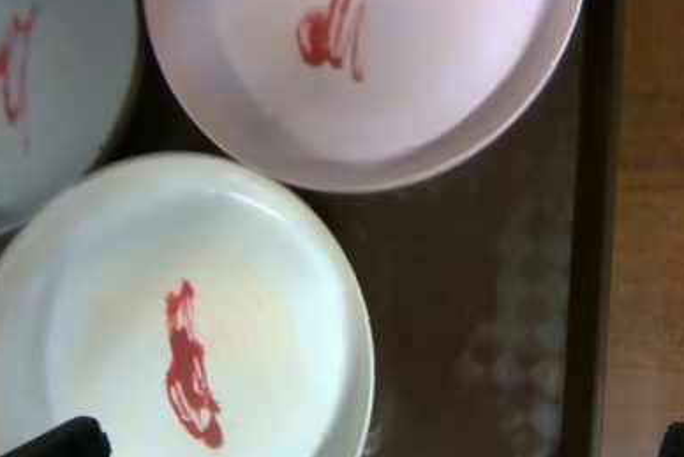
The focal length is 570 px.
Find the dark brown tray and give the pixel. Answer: (499, 306)
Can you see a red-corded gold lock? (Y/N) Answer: N
